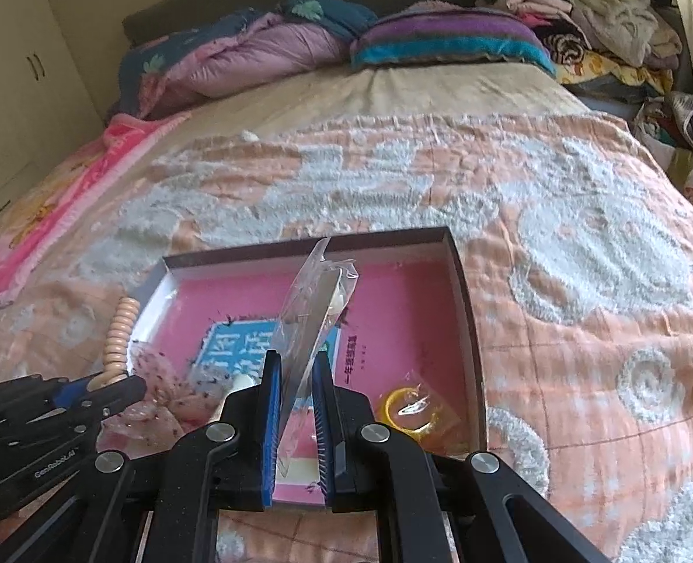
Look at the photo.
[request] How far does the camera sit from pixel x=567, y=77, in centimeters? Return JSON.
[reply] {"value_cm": 102.6}
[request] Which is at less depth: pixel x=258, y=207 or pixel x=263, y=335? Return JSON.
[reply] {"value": "pixel x=263, y=335"}
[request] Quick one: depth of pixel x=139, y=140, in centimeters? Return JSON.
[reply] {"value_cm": 88.9}
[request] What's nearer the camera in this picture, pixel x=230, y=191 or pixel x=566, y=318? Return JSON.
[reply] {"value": "pixel x=566, y=318"}
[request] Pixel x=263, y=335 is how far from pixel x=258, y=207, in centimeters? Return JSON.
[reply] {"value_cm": 21.8}
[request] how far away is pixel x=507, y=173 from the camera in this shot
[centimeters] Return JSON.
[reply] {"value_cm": 42.2}
